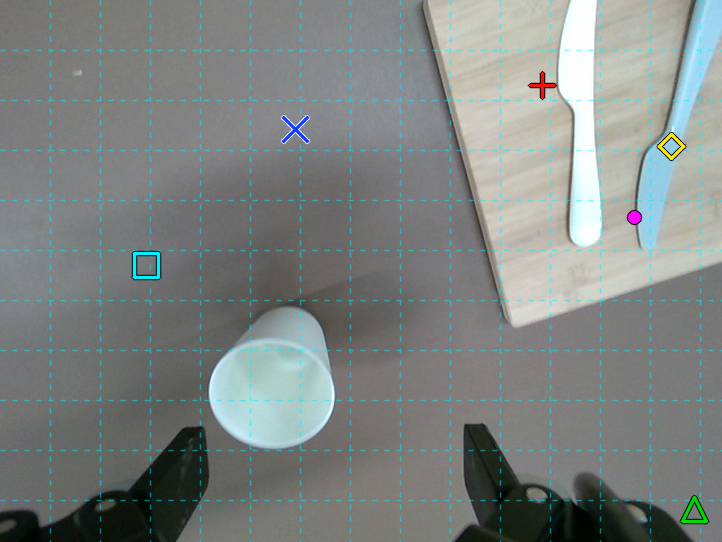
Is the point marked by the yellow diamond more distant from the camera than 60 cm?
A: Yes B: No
B
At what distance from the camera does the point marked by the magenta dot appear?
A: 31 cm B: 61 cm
A
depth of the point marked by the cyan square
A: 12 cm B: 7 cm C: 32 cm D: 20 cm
C
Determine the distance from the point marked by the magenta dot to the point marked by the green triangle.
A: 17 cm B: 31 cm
B
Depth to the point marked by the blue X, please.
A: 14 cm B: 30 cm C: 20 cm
B
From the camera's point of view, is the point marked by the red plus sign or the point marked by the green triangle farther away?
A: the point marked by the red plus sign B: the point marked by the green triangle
B
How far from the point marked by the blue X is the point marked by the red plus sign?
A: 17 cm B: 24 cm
A
